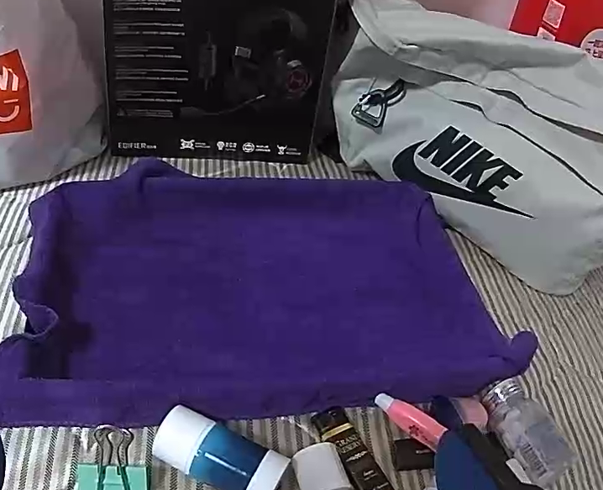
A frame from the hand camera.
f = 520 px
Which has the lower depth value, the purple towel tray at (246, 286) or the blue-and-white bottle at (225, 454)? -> The blue-and-white bottle, it seems.
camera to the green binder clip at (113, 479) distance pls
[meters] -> Close to 0.256 m.
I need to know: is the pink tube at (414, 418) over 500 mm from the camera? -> no
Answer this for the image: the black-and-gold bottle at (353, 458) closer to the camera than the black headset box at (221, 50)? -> yes
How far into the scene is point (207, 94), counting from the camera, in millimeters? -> Depth: 478 mm.
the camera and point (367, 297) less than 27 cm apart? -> no
